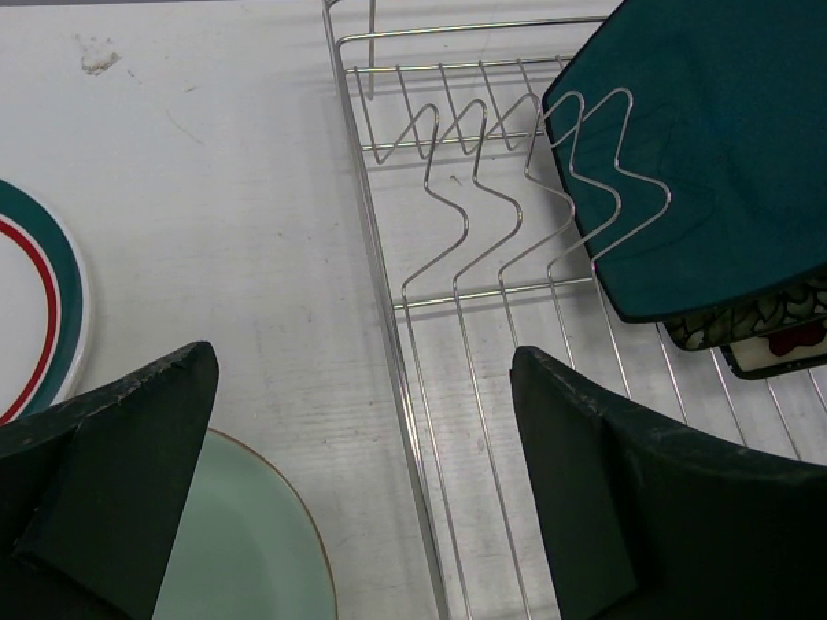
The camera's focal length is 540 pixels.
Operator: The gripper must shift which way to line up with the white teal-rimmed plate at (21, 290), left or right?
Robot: My answer: left.
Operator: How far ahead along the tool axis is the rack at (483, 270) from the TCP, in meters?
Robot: Roughly 0.154 m ahead of the tips.
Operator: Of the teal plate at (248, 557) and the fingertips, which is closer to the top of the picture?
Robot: The fingertips are closer to the top edge than the teal plate at (248, 557).
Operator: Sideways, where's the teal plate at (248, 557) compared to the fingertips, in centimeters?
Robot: Something like 6.3 cm to the left.
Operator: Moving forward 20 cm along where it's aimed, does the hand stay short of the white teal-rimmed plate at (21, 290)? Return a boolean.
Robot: false
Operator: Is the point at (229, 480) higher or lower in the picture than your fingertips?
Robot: In the picture, the point at (229, 480) appears lower than the fingertips.
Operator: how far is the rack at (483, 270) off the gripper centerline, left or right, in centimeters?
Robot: 7.1 cm to the right or so.
